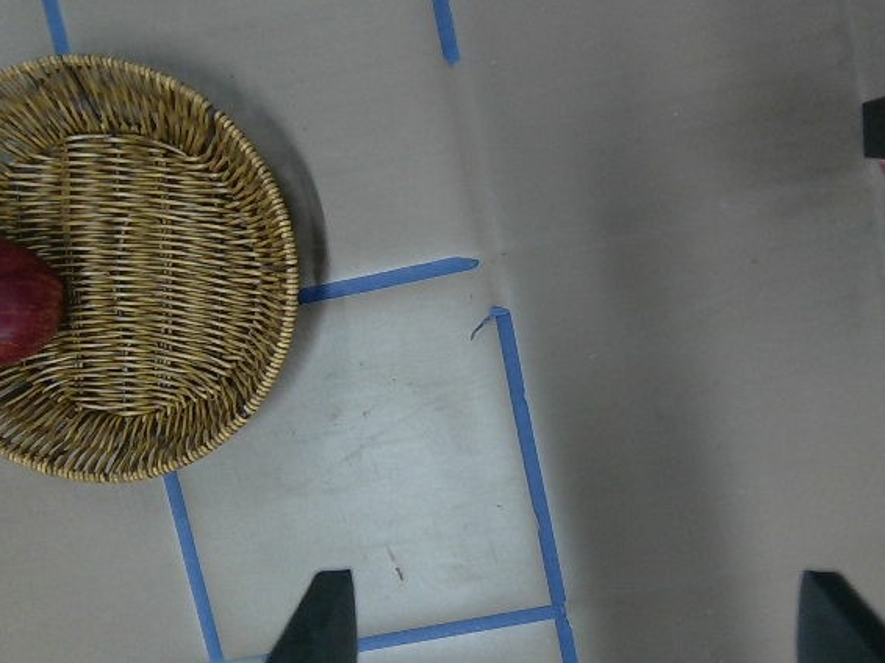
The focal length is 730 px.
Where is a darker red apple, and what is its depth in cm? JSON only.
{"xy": [30, 290], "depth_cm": 42.7}
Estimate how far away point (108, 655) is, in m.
0.502
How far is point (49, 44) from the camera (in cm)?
44.7
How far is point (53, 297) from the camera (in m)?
0.444
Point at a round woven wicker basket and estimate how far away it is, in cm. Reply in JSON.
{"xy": [130, 182], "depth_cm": 45.2}
